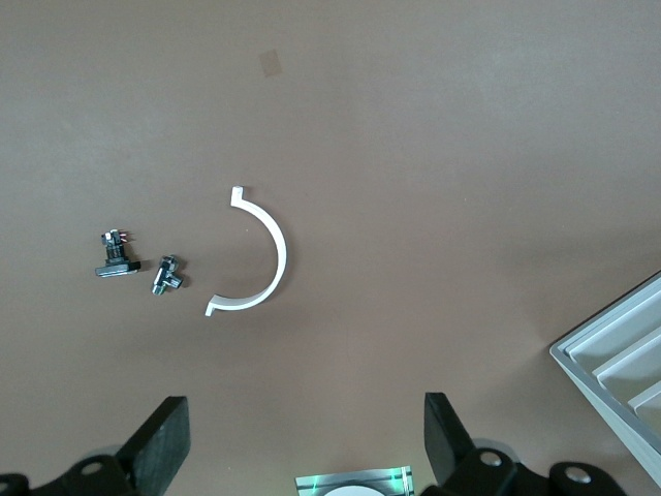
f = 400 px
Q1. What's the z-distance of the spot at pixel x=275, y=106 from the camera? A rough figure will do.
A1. about 527 millimetres

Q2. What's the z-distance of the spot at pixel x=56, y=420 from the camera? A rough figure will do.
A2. about 660 millimetres

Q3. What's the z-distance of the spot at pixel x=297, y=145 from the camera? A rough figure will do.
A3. about 537 millimetres

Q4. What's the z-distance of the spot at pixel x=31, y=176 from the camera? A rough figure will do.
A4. about 565 millimetres

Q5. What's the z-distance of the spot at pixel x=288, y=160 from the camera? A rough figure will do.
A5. about 543 millimetres

